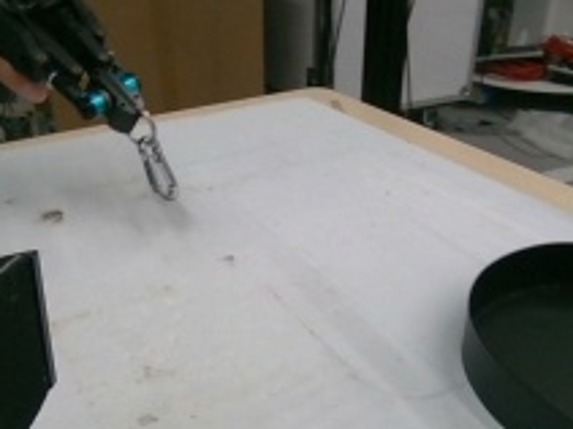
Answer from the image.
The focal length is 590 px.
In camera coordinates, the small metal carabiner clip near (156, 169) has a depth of 42.0 centimetres.
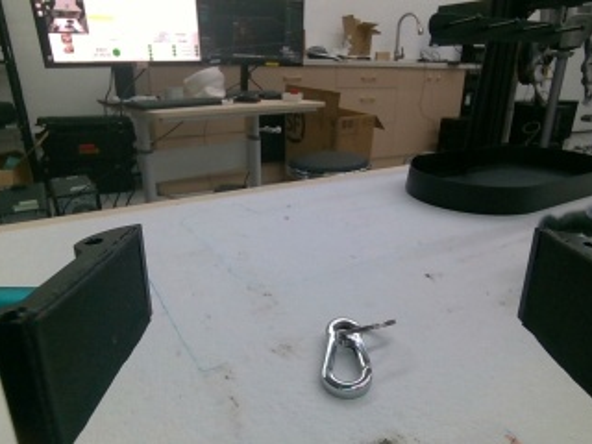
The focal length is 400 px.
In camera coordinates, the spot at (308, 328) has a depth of 22.9 centimetres.
